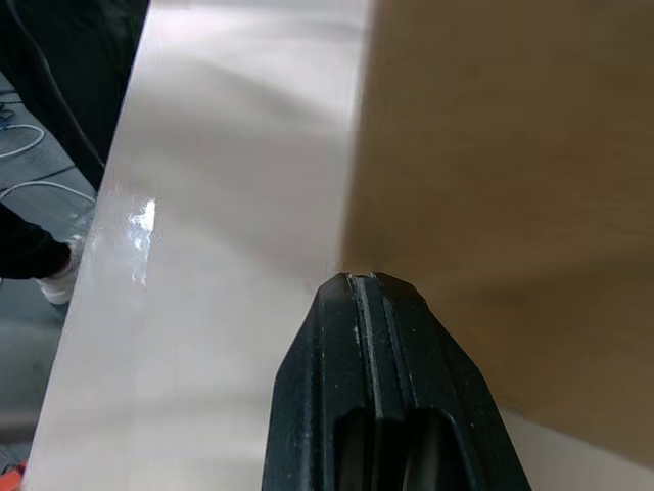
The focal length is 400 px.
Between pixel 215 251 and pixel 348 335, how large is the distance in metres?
0.103

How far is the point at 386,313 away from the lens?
7.1 centimetres

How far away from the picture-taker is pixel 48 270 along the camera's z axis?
89.1 cm

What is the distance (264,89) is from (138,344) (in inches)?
5.82

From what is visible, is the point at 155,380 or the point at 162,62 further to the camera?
the point at 162,62

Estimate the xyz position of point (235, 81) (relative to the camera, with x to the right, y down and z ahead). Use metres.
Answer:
(-0.048, -0.092, 0.224)

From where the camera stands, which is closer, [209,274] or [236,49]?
[209,274]

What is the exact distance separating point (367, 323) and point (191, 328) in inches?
3.51

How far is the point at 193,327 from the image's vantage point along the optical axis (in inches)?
5.47

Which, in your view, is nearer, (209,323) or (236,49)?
(209,323)

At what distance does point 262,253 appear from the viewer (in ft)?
0.508

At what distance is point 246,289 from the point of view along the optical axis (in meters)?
0.146

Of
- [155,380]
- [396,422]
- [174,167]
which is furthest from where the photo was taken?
[174,167]

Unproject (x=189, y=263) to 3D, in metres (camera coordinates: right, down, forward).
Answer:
(-0.051, 0.007, 0.154)

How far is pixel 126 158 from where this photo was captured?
19.0 centimetres

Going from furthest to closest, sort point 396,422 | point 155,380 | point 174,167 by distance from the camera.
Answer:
point 174,167, point 155,380, point 396,422

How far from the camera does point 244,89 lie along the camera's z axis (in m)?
0.219

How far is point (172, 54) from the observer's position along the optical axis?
240 mm

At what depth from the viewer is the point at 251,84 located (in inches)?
8.74

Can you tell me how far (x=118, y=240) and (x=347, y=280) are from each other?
0.392ft

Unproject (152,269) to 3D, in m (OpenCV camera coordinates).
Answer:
(-0.065, 0.009, 0.153)
